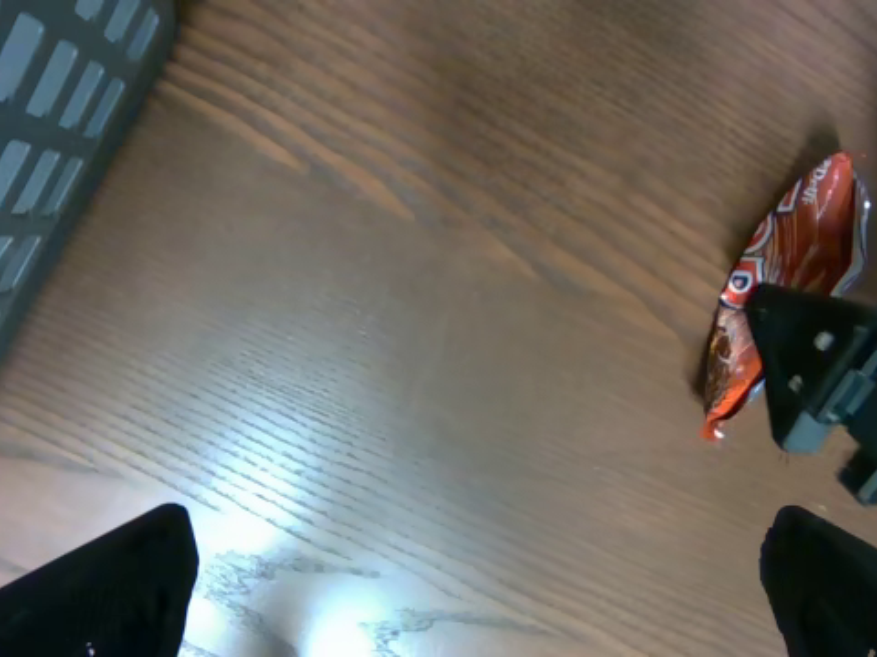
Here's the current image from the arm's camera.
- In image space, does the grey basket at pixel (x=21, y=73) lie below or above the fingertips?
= above
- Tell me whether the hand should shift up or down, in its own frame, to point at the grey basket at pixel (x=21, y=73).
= up
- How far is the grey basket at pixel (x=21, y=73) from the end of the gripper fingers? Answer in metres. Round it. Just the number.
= 0.20
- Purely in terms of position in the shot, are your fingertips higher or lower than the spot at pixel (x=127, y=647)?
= higher
